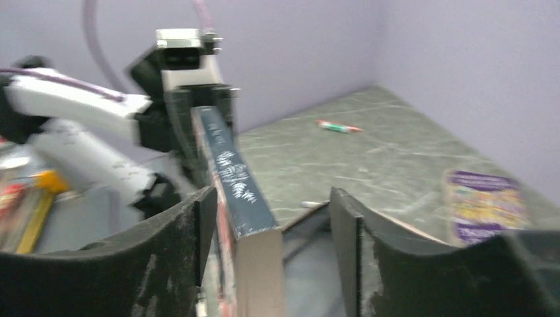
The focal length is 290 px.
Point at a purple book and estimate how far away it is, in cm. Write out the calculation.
Position in the image: (485, 201)
Edges: (449, 209), (522, 200)
Size in the image = √((522 − 449)² + (209 − 200)²) = 74 px
Physical size ≈ 14.3 cm
Distance = focal length × physical size / size in the image = 290 × 14.3 / 74 = 56.0 cm
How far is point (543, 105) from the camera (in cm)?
53.3
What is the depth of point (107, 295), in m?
0.068
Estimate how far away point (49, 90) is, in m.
0.421
